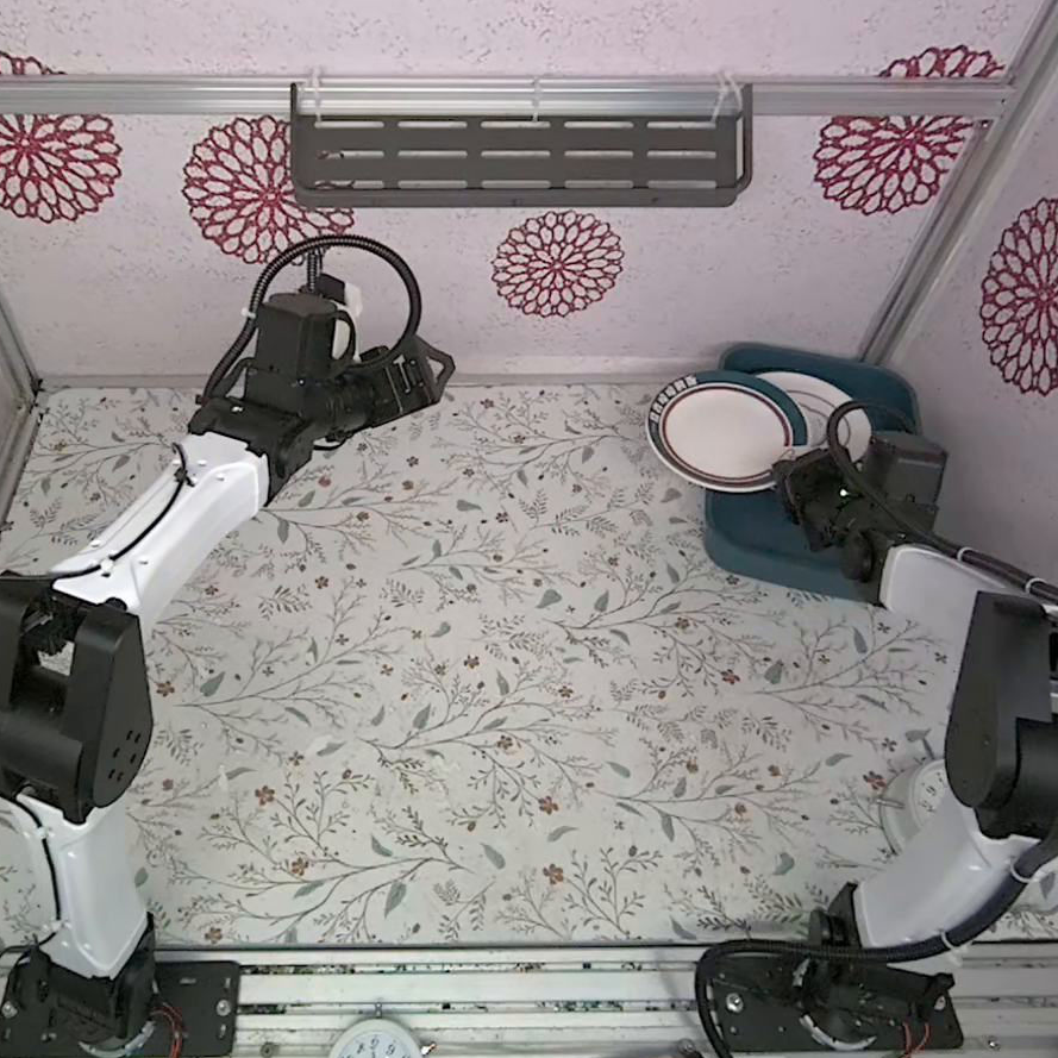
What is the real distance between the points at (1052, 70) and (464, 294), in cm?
67.8
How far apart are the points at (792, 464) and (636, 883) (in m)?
0.432
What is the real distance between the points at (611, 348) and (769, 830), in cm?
66.3
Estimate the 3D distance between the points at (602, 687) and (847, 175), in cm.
67.4
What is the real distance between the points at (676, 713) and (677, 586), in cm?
16.2
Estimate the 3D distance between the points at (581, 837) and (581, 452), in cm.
49.3
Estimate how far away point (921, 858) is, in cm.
59.5
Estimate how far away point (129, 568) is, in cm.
53.3
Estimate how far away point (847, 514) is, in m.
0.828
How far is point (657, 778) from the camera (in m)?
0.889
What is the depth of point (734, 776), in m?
0.891
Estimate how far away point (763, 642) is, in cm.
98.9
